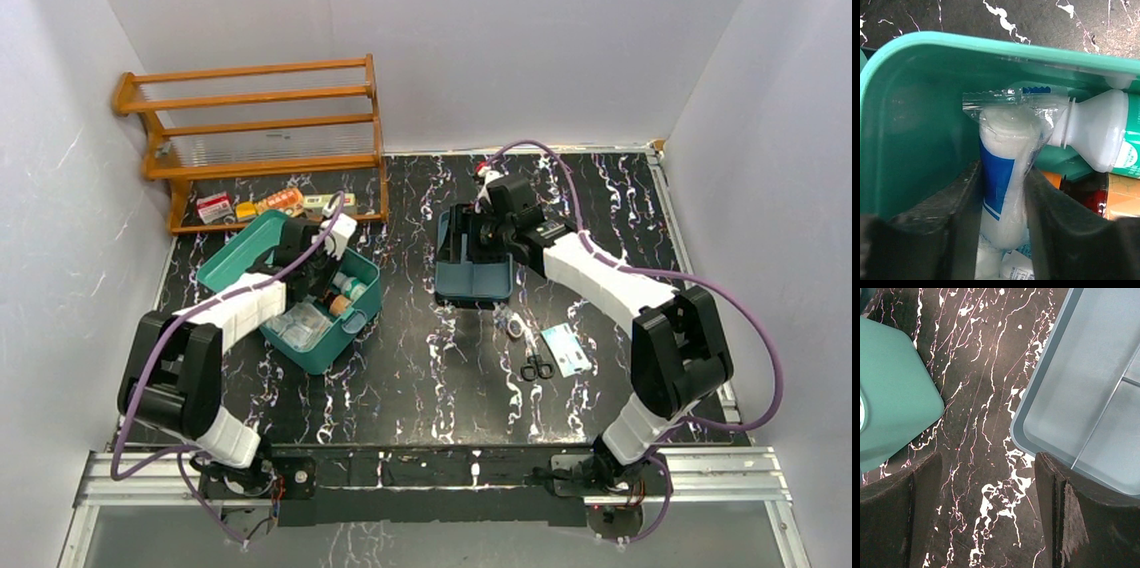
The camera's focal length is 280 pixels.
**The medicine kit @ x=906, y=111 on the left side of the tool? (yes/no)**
yes

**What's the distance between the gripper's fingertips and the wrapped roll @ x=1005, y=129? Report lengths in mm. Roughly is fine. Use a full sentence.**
Measured at the fingertips, my distance to the wrapped roll @ x=1005, y=129 is 40 mm.

